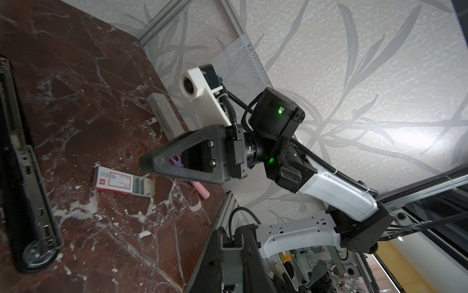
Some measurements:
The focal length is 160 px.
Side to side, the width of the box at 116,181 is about 1.6 in.
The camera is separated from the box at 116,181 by 12.8 in.
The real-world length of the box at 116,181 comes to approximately 4.8 in.
